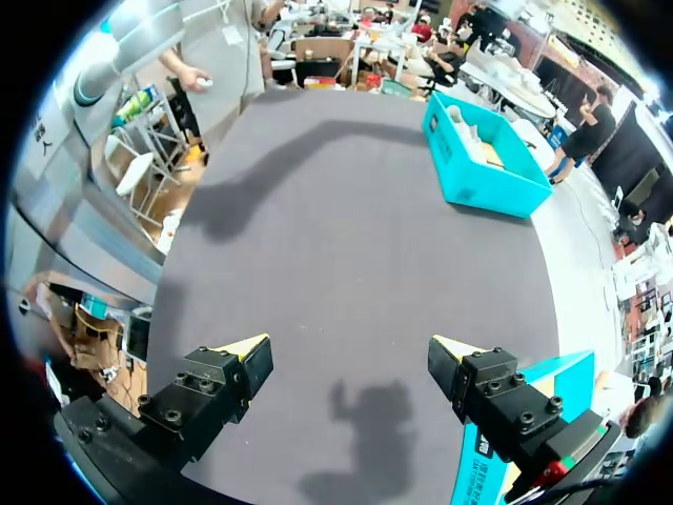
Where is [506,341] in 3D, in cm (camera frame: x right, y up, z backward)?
(32.7, -17.5, -36.1)

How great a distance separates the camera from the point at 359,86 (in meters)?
1.887

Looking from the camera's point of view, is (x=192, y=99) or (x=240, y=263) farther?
(x=192, y=99)

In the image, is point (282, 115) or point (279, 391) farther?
point (282, 115)

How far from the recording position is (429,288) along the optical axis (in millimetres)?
398

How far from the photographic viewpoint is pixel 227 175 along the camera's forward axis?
1.572 ft

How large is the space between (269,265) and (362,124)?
0.516m

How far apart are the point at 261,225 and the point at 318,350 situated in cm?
26.8

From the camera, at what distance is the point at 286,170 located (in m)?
0.493

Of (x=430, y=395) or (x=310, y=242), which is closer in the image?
(x=430, y=395)

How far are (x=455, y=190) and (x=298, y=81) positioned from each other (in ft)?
7.327

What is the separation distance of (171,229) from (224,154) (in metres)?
0.594

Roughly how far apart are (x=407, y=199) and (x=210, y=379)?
493 millimetres

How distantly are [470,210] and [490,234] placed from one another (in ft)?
0.254

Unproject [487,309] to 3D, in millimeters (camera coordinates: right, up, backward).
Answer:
(281, -106, -388)

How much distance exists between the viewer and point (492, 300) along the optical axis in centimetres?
39.7

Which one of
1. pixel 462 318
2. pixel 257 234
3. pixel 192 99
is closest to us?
pixel 462 318

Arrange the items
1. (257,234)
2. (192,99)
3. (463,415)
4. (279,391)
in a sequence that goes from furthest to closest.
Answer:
(192,99) → (257,234) → (279,391) → (463,415)

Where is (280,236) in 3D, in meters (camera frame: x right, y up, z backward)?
(-0.140, 0.044, -0.418)

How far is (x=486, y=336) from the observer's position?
0.364m

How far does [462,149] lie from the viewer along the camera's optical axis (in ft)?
1.305

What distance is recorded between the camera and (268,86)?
2064 mm

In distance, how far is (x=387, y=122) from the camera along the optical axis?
0.622 metres
